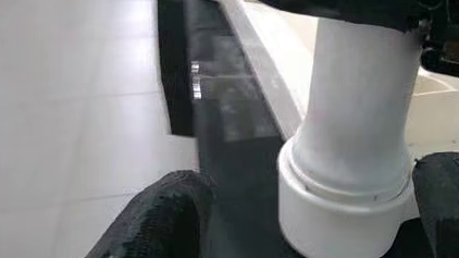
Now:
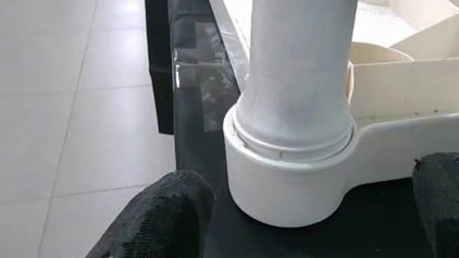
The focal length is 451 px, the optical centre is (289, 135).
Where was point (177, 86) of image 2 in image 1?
[197, 97]
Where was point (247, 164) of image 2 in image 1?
moved
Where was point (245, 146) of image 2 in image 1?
moved
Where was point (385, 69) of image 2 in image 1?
moved
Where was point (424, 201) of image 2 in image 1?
on the gripper
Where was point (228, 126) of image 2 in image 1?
moved
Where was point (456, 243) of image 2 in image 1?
on the gripper
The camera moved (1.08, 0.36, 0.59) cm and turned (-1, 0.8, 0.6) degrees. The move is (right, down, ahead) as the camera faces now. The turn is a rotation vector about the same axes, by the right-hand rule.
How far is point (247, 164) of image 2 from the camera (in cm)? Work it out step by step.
Match in image 1: it moved, so can't triangulate
Depth ≈ 18.2 cm
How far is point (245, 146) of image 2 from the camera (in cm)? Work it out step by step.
Match in image 1: it moved, so can't triangulate
Depth ≈ 18.2 cm
